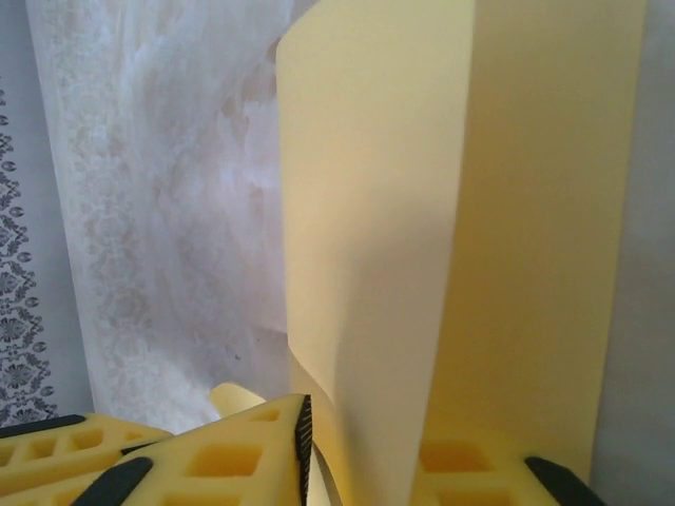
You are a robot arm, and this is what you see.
1. I want to know how far the spot at pixel 60,445 is from the camera. (Unit: centimetres)
12.6 cm
2. I want to know how far the spot at pixel 408,455 is from the camera. (Unit: centimetres)
6.7 cm
3. I want to know how far the spot at pixel 510,212 is from the camera. (Unit: centimetres)
7.6 cm
4. I want to know how far the spot at pixel 409,231 is from the camera. (Unit: centimetres)
9.3 cm
5. I want to know how far the spot at pixel 490,285 is from the camera. (Unit: centimetres)
8.0 cm
6. I want to know how far the spot at pixel 567,174 is from the camera. (Unit: centimetres)
6.9 cm
7. How far is the spot at pixel 224,82 from where the picture was taken? (Unit: centimetres)
15.7 cm
